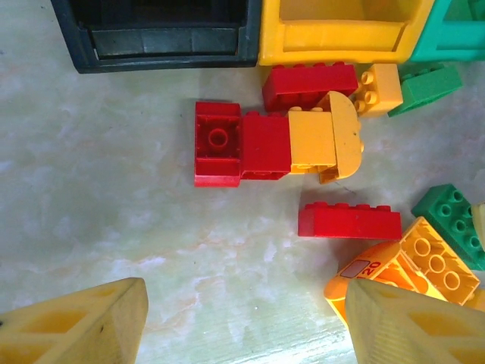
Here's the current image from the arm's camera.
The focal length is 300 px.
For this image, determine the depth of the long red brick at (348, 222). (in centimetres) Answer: About 19.8 cm from the camera.
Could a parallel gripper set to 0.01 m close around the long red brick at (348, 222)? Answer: nope
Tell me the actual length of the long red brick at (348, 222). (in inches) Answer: Roughly 2.7 in at its longest.
